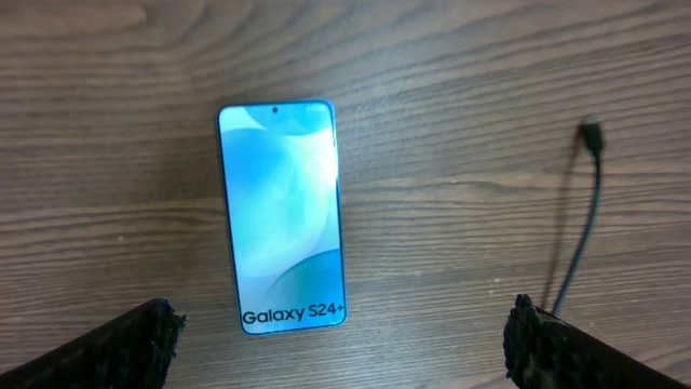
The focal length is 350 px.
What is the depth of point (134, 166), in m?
0.226
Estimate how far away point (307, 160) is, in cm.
22.9
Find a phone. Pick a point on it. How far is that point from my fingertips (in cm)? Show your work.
Where the fingertips would meet: at (342, 319), depth ≈ 9.5 cm
Phone: at (276, 135), depth ≈ 22.5 cm
Forward = object depth - fingertip depth = 22.5 - 9.5 = 13.0 cm
Right of the fingertips ≈ -4.4 cm
Down from the fingertips ≈ -7.2 cm
Straight-line distance = √(forward² + right² + down²) = √(13.0² + (-4.4)² + (-7.2)²) = 15.5 cm
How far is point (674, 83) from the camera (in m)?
0.269
